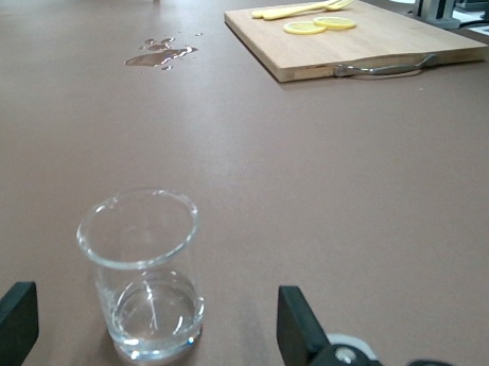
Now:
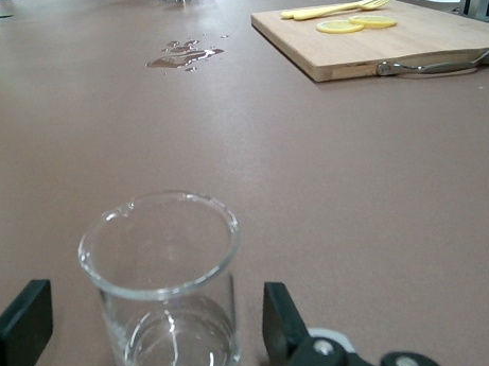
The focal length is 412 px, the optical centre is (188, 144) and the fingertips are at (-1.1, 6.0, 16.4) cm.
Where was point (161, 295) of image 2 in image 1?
[140, 265]
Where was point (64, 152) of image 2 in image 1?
[50, 149]
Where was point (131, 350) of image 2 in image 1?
[117, 309]
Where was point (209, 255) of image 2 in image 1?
[177, 237]
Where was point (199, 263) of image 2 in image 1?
[170, 243]
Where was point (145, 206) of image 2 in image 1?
[127, 200]
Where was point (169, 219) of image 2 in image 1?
[146, 210]
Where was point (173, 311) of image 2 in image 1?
[150, 282]
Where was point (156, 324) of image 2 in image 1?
[137, 292]
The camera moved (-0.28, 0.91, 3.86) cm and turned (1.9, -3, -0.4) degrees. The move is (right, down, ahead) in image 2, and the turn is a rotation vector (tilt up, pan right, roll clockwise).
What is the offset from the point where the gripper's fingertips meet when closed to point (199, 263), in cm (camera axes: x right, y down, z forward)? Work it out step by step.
Match in image 1: (170, 243)
Lens distortion: small
Without the rotation = (170, 243) rotated by (-1.9, 3, 0.4) degrees = (191, 257)
Shift in x = 191 − 199 = -8 px, too small to triangulate
Depth ≈ 17.9 cm
Right of the camera = (x − centre x) × depth ÷ focal length = (199 − 188) × 17.9 ÷ 412 = 0.5 cm
Down from the camera = (y − centre y) × depth ÷ focal length = (263 − 144) × 17.9 ÷ 412 = 5.2 cm
From the fingertips = (right, down, depth) − fingertips = (0.5, 5.2, 17.9) − (-1.1, 6.0, 16.4) = (1.6, -0.8, 1.5) cm
Would closing now pinch that exact spot? no
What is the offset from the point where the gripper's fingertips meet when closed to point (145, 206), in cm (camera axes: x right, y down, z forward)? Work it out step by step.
Match in image 1: (127, 200)
Lens distortion: small
Without the rotation = (127, 200) rotated by (-1.9, 3, 0.4) degrees = (148, 213)
Shift in y = 213 − 206 = 7 px, too small to triangulate
Depth ≈ 18.2 cm
Right of the camera = (x − centre x) × depth ÷ focal length = (145 − 188) × 18.2 ÷ 412 = -1.9 cm
Down from the camera = (y − centre y) × depth ÷ focal length = (206 − 144) × 18.2 ÷ 412 = 2.7 cm
From the fingertips = (right, down, depth) − fingertips = (-1.9, 2.7, 18.2) − (-1.1, 6.0, 16.4) = (-0.8, -3.3, 1.8) cm
Would closing now pinch that exact spot? no
